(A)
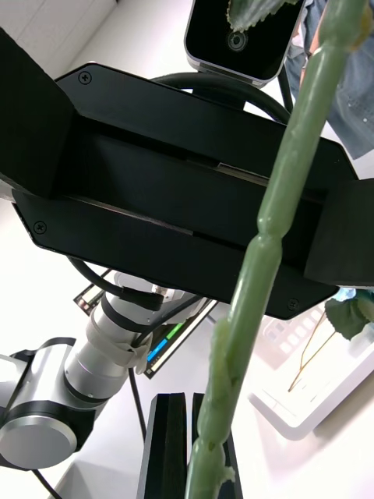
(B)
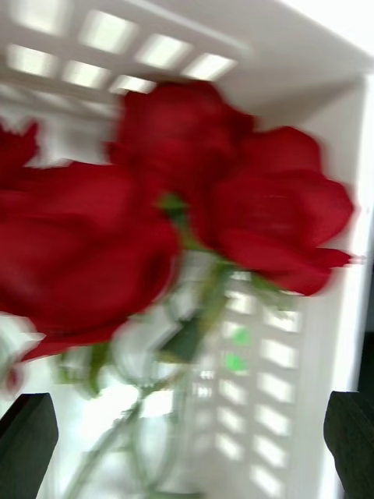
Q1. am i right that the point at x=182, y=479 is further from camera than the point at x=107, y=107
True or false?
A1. True.

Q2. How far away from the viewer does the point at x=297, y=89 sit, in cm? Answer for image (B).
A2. 15.3

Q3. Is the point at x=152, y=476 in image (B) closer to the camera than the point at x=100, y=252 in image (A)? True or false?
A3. False.

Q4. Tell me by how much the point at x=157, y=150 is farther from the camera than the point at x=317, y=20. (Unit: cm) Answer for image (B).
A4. 3.1

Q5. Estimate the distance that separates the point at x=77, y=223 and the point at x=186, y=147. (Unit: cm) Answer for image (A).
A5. 4.4

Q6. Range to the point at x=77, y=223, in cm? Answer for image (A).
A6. 10.2

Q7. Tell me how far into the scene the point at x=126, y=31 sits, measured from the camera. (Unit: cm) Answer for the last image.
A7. 11.4

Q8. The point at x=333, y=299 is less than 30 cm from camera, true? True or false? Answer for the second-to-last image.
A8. False.

